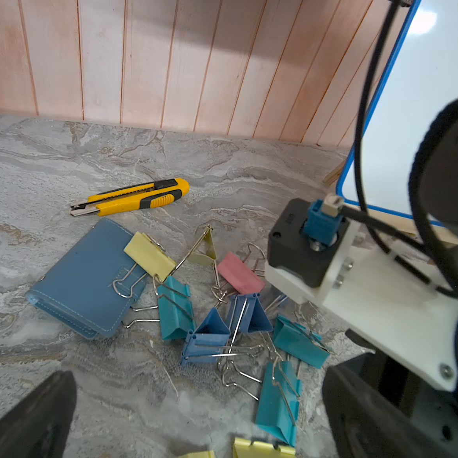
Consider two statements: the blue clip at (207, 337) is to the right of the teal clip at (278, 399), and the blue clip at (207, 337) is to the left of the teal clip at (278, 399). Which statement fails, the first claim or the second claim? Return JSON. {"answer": "the first claim"}
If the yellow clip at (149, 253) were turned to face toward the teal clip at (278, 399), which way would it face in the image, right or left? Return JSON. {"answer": "right"}
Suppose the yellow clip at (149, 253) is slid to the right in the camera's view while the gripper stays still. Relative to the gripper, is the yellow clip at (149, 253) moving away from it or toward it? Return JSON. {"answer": "toward it"}
